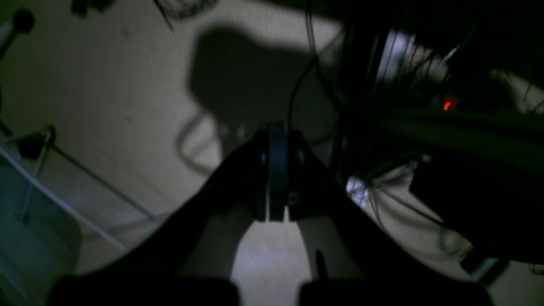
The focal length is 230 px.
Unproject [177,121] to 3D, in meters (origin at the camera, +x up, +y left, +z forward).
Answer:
(0.096, 0.278, 0.648)

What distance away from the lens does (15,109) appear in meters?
0.685

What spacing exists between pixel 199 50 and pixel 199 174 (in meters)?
0.334

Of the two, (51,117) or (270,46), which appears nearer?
(270,46)

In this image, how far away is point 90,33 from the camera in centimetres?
62.8

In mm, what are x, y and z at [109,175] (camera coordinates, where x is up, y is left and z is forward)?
(-63, 525, 720)

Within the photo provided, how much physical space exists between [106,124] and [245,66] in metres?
0.464

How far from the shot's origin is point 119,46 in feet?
2.071

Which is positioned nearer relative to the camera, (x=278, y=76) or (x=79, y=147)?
(x=278, y=76)

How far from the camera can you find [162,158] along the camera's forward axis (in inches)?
26.71

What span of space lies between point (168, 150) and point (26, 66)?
1.562ft

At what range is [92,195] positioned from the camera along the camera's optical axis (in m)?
0.754

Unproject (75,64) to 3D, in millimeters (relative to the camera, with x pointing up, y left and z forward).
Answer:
(261, 579, 655)

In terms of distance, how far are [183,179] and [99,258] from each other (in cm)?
44.2

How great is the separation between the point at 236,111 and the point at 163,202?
0.369 m

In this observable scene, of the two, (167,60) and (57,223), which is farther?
(57,223)

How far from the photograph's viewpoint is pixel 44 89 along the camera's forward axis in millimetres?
669

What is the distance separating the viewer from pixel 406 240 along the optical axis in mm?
619

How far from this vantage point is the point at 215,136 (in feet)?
2.088

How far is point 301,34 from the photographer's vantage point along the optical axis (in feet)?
1.758

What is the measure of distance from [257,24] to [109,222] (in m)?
0.768
